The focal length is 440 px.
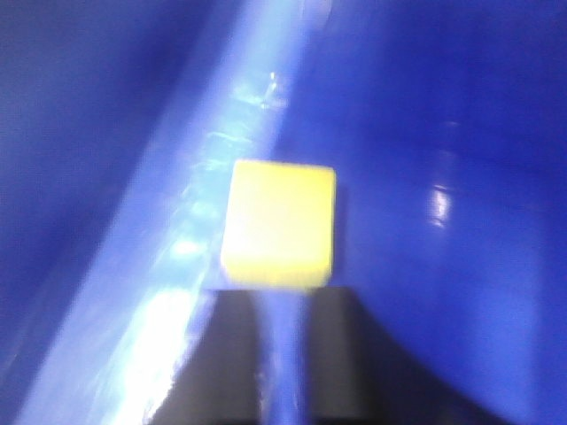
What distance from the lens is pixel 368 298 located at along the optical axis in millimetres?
272

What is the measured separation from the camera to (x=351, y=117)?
338 mm

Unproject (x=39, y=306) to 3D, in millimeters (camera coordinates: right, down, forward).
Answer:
(-146, 65, 264)

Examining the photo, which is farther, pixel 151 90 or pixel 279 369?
pixel 151 90

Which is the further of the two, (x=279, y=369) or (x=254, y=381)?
(x=279, y=369)

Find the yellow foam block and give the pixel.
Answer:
(279,226)

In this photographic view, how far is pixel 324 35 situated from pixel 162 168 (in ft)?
0.59

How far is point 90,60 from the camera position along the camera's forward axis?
262mm

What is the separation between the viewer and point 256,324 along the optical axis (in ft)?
0.30

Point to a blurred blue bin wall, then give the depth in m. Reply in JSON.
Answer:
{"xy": [424, 177], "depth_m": 0.313}

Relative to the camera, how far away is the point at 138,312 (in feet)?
0.89

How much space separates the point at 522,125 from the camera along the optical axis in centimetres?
33.9

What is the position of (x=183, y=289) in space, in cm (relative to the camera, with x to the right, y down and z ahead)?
(-6.2, 5.8, 27.6)

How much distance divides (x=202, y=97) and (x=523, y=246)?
0.828ft

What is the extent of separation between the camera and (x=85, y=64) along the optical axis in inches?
10.15

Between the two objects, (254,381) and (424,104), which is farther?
(424,104)

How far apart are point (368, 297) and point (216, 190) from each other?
125mm

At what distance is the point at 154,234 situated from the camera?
0.29m

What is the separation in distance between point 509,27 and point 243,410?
1.360 feet
